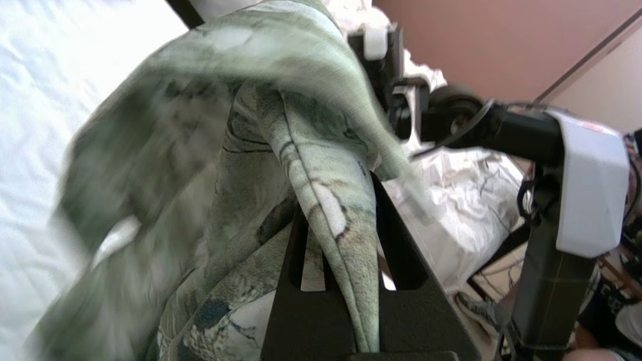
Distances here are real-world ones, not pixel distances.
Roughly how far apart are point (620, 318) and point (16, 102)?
1948 millimetres

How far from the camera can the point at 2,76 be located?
58.2 cm

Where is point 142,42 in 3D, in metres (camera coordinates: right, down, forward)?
(-0.399, -0.308, 0.830)

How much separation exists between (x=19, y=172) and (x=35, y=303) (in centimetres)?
19.8

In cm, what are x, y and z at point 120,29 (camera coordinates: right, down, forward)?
(-44.3, -33.5, 82.0)

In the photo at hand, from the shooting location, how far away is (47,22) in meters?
0.715

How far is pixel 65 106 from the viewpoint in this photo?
60.8 centimetres

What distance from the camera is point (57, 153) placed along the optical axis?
1.785 feet

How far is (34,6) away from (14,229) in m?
0.525

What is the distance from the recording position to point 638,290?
1284mm

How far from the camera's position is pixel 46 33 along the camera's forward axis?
27.36 inches

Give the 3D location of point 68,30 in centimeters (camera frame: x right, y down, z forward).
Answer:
(-50.0, -29.8, 73.1)

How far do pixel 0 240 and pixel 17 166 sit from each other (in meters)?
0.123

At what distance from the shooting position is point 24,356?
0.367 metres

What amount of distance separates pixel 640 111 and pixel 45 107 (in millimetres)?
4317

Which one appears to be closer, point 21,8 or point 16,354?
point 16,354

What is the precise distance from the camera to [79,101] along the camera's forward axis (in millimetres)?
629

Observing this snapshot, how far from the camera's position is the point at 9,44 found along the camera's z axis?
2.074ft

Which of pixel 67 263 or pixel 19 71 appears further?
pixel 19 71

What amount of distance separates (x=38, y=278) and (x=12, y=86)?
1.140ft
